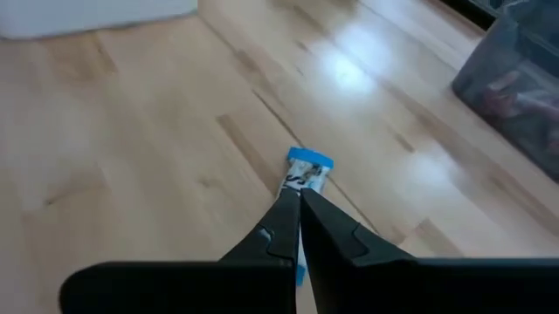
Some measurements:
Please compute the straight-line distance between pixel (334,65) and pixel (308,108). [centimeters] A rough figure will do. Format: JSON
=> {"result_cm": 7}
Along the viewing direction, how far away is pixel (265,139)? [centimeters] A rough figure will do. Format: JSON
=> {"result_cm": 22}
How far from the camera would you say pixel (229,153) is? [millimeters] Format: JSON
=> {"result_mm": 211}
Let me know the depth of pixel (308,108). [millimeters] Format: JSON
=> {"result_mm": 250}
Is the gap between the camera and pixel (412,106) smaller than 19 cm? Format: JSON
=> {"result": false}
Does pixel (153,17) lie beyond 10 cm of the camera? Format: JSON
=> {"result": true}
